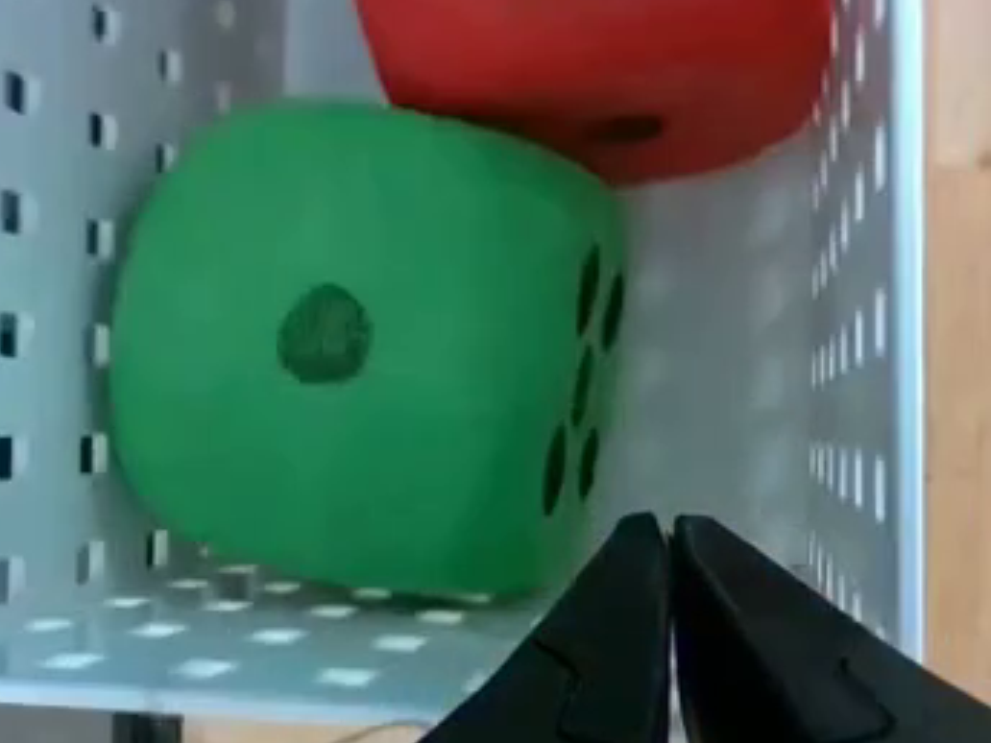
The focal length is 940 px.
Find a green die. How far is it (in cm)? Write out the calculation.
Location: (373, 300)
Edge pixels: (326, 580), (401, 114)
Size in pixels = sqrt((401 - 326)^2 + (580 - 114)^2) = 472 px
Actual size: about 8.4 cm
Depth = focal length * actual size / size in pixels = 940 * 8.4 / 472 = 16.7 cm
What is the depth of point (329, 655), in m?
0.158
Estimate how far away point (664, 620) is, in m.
0.079
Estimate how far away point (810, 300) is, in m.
0.214
